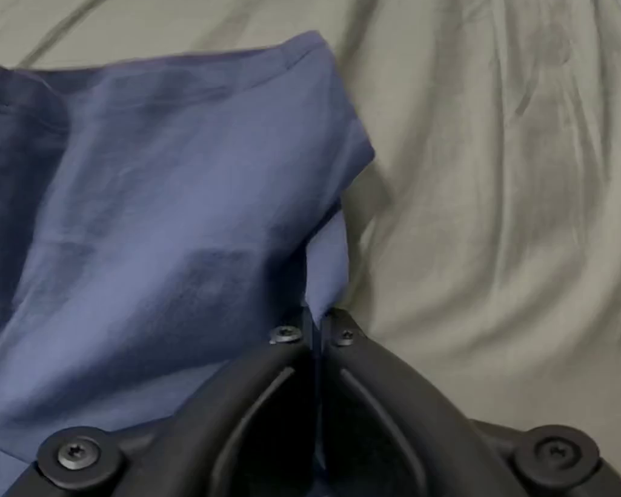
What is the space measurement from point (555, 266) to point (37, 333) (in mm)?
213

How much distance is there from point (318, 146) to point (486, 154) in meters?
0.09

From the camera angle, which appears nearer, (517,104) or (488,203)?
(488,203)

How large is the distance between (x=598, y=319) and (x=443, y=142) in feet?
0.40

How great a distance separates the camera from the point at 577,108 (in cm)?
17.6

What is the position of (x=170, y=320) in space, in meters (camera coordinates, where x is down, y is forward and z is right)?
(0.024, 0.100, -0.042)

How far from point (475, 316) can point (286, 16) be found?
17.3 centimetres

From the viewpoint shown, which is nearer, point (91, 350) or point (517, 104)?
point (91, 350)

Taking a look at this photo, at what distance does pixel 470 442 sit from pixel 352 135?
10.4cm

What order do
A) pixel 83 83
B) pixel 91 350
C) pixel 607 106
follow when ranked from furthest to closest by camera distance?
pixel 607 106 → pixel 83 83 → pixel 91 350

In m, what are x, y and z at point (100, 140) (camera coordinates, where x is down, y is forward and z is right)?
(-0.038, 0.116, -0.084)

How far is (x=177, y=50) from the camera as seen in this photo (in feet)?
0.45

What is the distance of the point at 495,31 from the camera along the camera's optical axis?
18.5cm

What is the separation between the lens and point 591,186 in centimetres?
15.7

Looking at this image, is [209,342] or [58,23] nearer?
[209,342]

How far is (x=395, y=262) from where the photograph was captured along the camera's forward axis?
5.01 inches

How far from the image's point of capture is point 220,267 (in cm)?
10.4

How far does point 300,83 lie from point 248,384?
10.9 centimetres

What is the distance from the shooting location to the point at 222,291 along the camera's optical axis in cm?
10.4

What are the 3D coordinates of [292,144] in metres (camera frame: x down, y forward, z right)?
(-0.036, 0.115, -0.006)

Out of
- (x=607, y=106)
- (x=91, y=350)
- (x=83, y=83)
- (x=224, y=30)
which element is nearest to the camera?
(x=91, y=350)

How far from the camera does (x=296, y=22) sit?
0.505ft

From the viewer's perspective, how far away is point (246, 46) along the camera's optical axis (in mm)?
144
